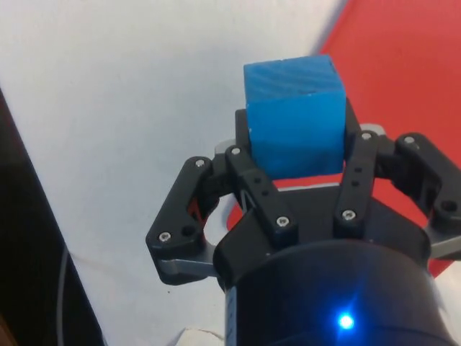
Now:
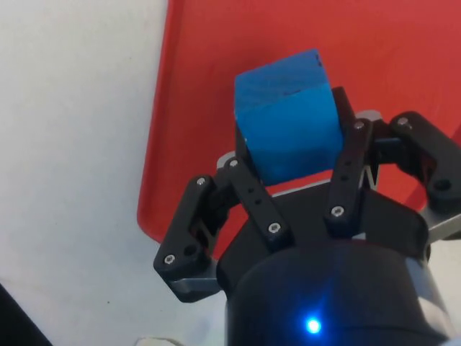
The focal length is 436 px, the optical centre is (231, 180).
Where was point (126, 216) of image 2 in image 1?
[213, 218]
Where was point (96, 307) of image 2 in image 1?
[156, 296]
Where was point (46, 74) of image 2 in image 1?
[190, 91]
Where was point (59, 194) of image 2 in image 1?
[161, 191]
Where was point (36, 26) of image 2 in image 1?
[196, 51]
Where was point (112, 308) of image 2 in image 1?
[170, 298]
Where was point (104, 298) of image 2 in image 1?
[166, 288]
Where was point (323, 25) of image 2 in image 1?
[437, 84]
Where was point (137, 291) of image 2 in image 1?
[199, 286]
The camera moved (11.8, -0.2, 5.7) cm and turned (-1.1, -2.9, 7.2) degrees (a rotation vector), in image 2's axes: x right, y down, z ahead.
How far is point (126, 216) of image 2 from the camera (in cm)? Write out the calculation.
Match in image 1: (213, 218)
Lens distortion: small
With the camera's turn undone = (213, 218) rotated by (1.1, 2.9, -7.2) degrees = (239, 210)
Shift in x = 239 - 126 = 113 px
Pixels from centre = 239 - 231 = 8 px
Depth = (focal length * move right - pixels from centre * move ahead) / shift = (436 * 11.8 - 8 * 5.7) / 113 = (5144.8 - 45.6) / 113 = 5099.2 / 113 = 45.1 cm
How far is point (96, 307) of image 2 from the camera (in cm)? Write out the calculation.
Match in image 1: (156, 296)
Lens distortion: small
With the camera's turn undone = (156, 296) rotated by (1.1, 2.9, -7.2) degrees = (193, 293)
Shift in x = 193 - 96 = 97 px
Pixels from centre = 193 - 231 = -38 px
Depth = (focal length * move right - pixels from centre * move ahead) / shift = (436 * 11.8 - (-38) * 5.7) / 97 = (5144.8 - (-216.6)) / 97 = 5361.4 / 97 = 55.3 cm
